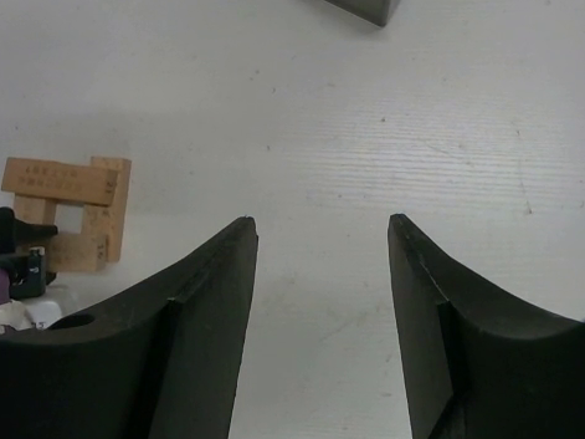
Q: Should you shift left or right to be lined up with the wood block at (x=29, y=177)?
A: left
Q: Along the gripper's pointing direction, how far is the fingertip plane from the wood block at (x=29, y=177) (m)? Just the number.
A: 0.129
